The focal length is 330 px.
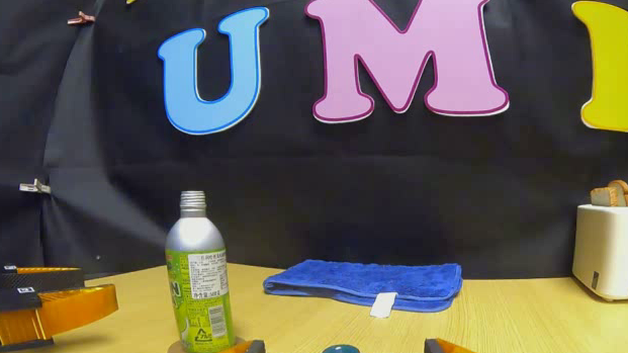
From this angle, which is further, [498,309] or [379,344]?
[498,309]

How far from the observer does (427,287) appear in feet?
1.533

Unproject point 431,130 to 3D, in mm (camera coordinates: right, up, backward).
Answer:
(213, 99, -565)

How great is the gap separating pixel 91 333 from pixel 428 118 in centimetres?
67.4

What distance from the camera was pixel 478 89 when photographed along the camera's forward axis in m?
0.513

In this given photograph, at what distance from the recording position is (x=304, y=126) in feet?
2.145

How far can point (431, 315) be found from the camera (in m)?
0.404

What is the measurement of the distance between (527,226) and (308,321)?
44.4 cm

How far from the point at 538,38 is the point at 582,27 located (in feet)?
0.362

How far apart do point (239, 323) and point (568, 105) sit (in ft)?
2.255

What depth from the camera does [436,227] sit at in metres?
0.582

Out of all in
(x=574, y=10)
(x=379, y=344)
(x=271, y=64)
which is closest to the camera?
(x=379, y=344)

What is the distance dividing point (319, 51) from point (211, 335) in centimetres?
59.9

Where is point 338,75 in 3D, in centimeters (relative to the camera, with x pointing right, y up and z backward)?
(4.4, 23.0, -61.7)

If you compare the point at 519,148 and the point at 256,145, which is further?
the point at 256,145

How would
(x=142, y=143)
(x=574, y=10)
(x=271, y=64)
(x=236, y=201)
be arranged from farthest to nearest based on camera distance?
(x=142, y=143) → (x=236, y=201) → (x=271, y=64) → (x=574, y=10)

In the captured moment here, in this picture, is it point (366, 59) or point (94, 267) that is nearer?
point (366, 59)

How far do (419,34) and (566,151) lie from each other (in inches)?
14.66

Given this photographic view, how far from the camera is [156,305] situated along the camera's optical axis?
0.450 m

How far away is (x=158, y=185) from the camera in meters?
0.818

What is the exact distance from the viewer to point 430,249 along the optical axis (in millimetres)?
592

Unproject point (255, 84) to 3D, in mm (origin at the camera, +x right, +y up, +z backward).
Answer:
(-132, 232, -684)

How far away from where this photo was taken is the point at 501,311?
378 mm
